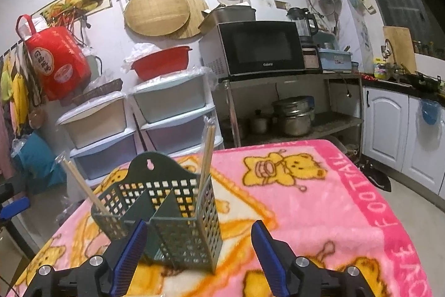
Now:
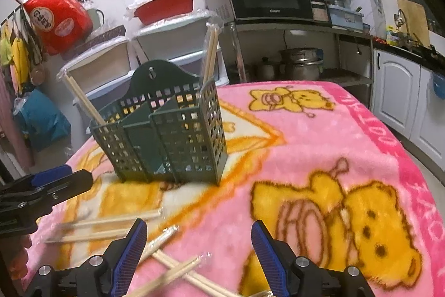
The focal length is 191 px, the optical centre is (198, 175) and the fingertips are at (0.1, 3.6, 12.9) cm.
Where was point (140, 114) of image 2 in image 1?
[140, 207]
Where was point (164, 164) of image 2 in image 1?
[162, 251]
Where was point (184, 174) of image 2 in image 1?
[182, 263]
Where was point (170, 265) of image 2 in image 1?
out of view
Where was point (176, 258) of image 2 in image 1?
out of view
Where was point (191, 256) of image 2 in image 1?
out of view
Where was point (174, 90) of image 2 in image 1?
[172, 184]
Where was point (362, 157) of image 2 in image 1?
[348, 237]
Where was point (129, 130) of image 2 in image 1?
[130, 224]
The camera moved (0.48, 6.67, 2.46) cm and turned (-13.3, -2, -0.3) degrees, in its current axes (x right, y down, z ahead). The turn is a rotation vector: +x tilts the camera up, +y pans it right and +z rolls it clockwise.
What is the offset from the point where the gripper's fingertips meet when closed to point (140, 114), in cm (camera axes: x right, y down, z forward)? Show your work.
Same point in image 1: (140, 207)
Lens distortion: too large to triangulate
Depth ≈ 25.4 cm
Right of the camera ≈ -8.4 cm
Down from the camera ≈ -8.8 cm
Offset = (right, down, depth) - fingertips = (-8.4, -8.8, 25.4) - (0.1, 3.6, 12.9) = (-8.5, -12.4, 12.5) cm
Between the fingers? no
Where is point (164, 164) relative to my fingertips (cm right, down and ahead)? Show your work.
Same point in image 1: (162, 251)
Lens distortion: too large to triangulate
Depth ≈ 25.0 cm
Right of the camera ≈ -4.6 cm
Down from the camera ≈ -1.5 cm
Offset = (right, down, depth) - fingertips = (-4.6, -1.5, 25.0) - (0.1, 3.6, 12.9) = (-4.7, -5.1, 12.1) cm
Between the fingers? no
